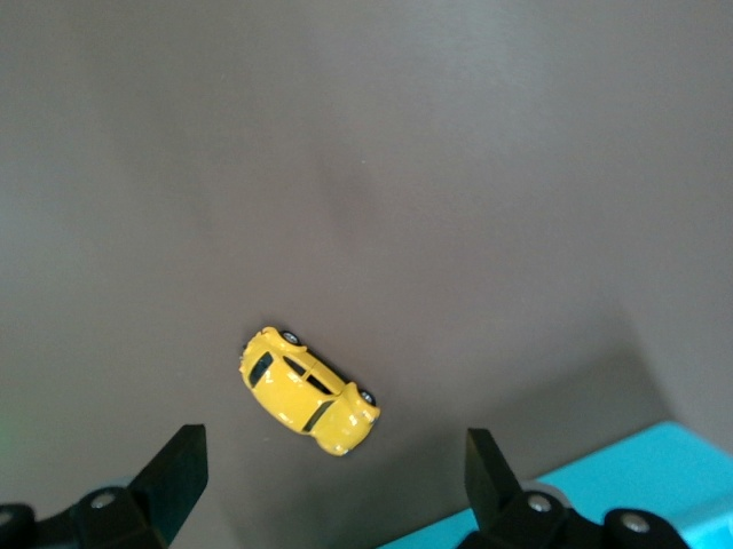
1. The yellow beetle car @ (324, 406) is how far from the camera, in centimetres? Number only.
29.6
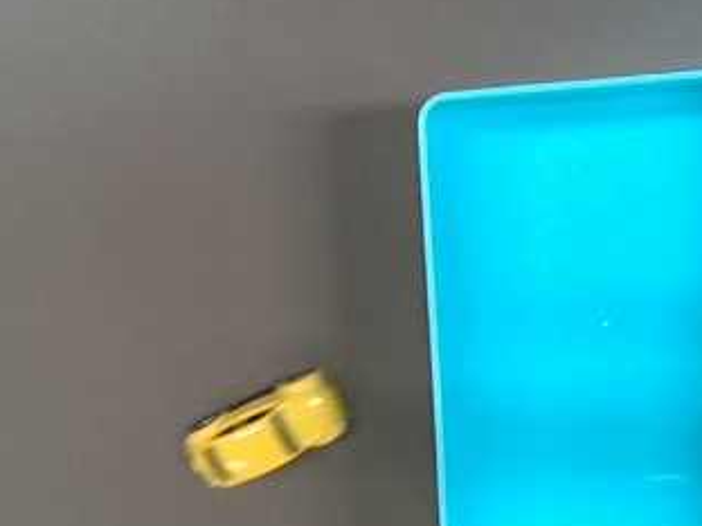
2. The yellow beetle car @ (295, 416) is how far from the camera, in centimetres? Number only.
56.2
